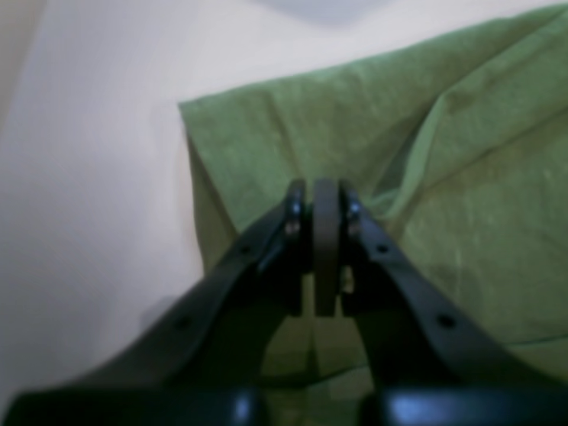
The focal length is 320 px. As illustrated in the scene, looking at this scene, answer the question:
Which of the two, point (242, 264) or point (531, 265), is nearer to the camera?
point (242, 264)

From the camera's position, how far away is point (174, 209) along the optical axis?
0.166 meters

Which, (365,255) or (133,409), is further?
(365,255)

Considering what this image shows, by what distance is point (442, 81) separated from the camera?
0.142 metres

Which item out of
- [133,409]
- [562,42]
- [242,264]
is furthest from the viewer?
[562,42]

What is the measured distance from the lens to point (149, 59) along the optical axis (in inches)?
6.73

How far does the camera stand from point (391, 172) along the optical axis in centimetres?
14.5

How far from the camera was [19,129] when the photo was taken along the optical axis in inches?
7.05

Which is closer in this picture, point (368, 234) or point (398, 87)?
point (368, 234)

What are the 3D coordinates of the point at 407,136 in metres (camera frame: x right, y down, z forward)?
(0.057, -0.036, 0.144)

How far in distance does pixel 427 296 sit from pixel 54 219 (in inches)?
7.18

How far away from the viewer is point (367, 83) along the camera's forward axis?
0.479ft

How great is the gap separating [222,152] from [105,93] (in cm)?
7.0

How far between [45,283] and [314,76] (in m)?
0.169

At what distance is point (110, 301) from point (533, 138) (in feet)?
0.725

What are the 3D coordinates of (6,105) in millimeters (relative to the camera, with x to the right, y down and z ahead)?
(-142, -56, 180)

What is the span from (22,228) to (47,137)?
0.158 feet

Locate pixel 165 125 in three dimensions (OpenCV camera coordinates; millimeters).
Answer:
(-58, -44, 169)

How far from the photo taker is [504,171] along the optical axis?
14.8 cm

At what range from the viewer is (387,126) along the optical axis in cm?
14.5

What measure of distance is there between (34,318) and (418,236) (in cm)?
19.6

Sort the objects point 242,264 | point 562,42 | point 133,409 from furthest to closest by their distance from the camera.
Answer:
point 562,42 → point 242,264 → point 133,409

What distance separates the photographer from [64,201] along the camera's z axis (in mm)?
174
